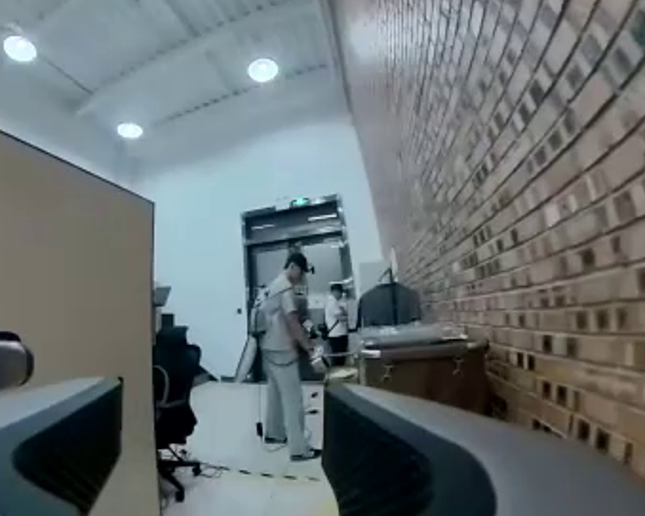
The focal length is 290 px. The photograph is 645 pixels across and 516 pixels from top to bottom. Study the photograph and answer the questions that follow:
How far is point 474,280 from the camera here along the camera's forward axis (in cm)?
123.5

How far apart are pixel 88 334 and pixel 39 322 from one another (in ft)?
0.71

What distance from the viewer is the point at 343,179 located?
516.0 centimetres

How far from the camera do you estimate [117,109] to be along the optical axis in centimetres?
469.9

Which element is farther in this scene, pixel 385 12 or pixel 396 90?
pixel 396 90

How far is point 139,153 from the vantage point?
5.76 m

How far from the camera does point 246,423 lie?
2.96 metres

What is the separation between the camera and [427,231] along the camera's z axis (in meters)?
1.90

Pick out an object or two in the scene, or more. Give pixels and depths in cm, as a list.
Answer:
- distant person [280, 351]: 237.5 cm

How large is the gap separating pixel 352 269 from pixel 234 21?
4599 mm

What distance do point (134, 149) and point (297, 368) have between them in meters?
6.66

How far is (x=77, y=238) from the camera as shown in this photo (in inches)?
31.92

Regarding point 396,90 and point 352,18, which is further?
point 352,18

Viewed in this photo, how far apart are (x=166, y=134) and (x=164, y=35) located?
2.62m

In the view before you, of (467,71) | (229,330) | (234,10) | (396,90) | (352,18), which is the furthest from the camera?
(229,330)

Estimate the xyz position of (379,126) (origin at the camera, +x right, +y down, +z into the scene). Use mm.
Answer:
(606, -1258, 2762)

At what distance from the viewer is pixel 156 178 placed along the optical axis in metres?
5.61

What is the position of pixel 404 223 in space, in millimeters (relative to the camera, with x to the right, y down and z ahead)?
(721, -292, 2612)
